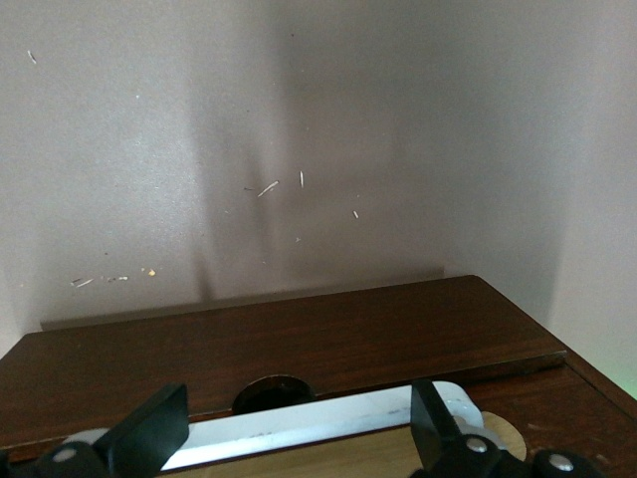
**Question:** how far away is the white handle at x=318, y=419 from the camera in this shot
**Answer:** 5.8 in.

**Question:** does the camera sit more than 7 in from the point at x=124, y=198
**Answer:** Yes.

**Question:** Between the point at x=205, y=464 and the point at x=444, y=426, which is at greater depth?
**Answer:** The point at x=205, y=464.

**Question:** depth check: the point at x=8, y=275 vs the point at x=353, y=418, which is farther
**Answer:** The point at x=8, y=275.

**Question:** Say the depth of the point at x=364, y=208.
**Answer:** 11.0 in.

**Question:** If you measured straight from the point at x=205, y=464 to the white handle at x=318, y=419 with a ruler, what would you get?
**Answer:** 1.9 in.

**Question:** What depth would a depth sensor at the camera report for the point at x=163, y=213?
**Answer:** 10.0 in.

**Question:** Quick check: how far is the point at x=163, y=213 from the point at x=124, y=198?
**Answer:** 1.0 in.

